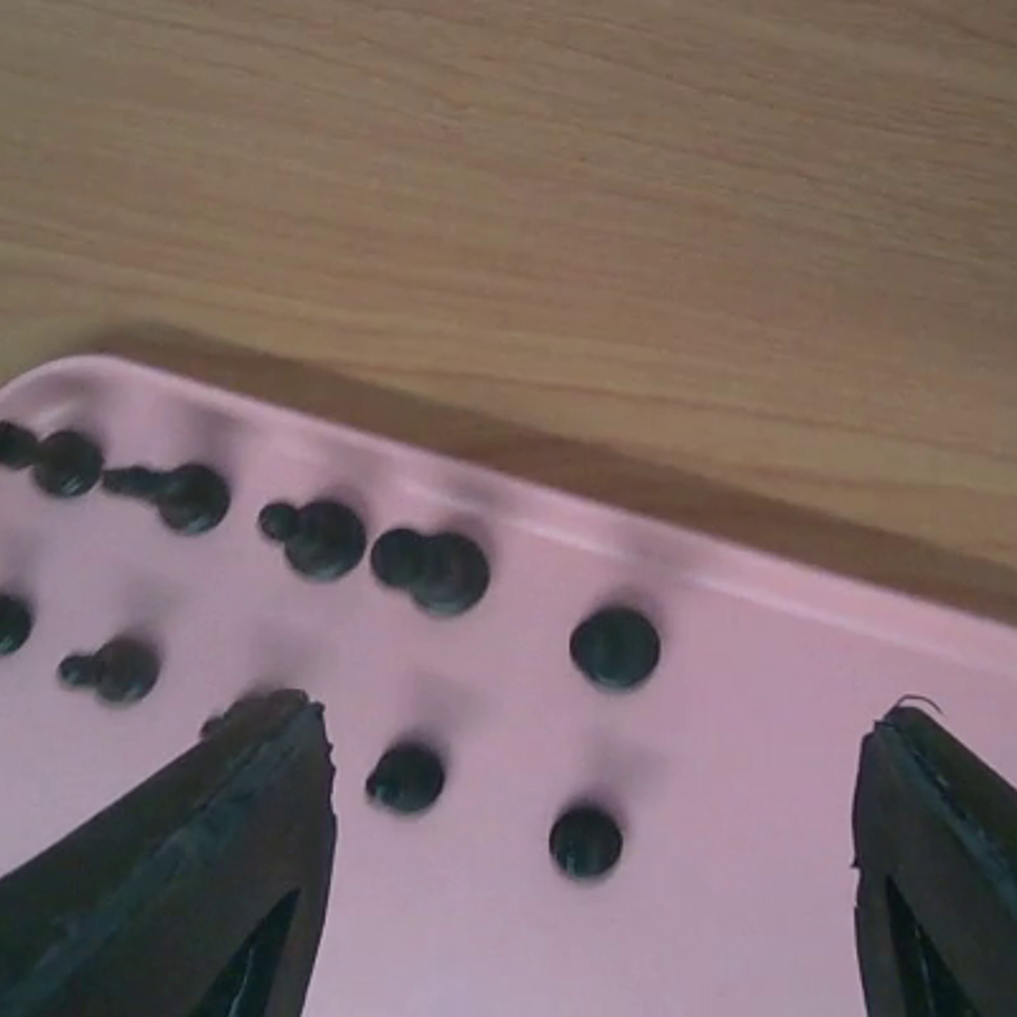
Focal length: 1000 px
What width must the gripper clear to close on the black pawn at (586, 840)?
~0.6in
